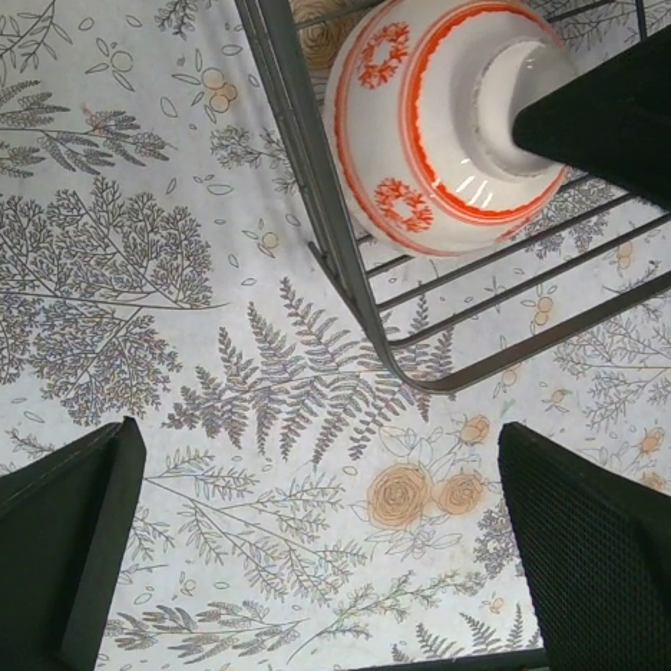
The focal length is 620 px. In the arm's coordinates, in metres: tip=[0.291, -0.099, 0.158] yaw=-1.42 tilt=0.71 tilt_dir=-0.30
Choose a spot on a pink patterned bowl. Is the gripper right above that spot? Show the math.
Pink patterned bowl: at (446, 63)
Spot straight below the gripper: (207, 317)
Gap right in the image ≈ 0.072 m
Gap up in the image ≈ 0.098 m
Image right, in the arm's axes = (cos(yaw), sin(yaw)) = (cos(-1.42), sin(-1.42)) = (0.150, -0.989)
Image up, in the arm's axes = (-sin(yaw), cos(yaw)) = (0.989, 0.150)
Move = gap right × image right + gap up × image up = 0.072 × (0.150, -0.989) + 0.098 × (0.989, 0.150) = (0.108, -0.057) m
New position = tip + move = (0.291, -0.099) + (0.108, -0.057) = (0.399, -0.156) m
Distance to move = √(0.108² + (-0.057)²) = 0.122 m
Lined up (within 0.02 m)? 0.122 ≥ 0.02, so no
